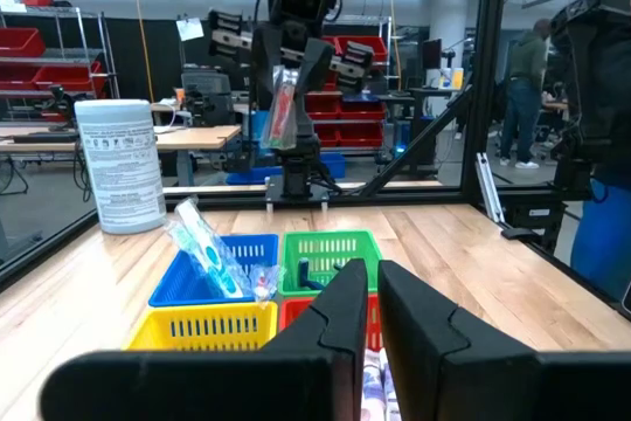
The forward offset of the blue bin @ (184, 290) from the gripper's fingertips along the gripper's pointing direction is 24.1 centimeters.
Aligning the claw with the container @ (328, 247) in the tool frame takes 2.4 centimeters to the left and 15.3 centimeters down.
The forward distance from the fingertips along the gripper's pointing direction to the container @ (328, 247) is 35.3 centimeters.
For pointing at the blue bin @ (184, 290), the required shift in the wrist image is down.
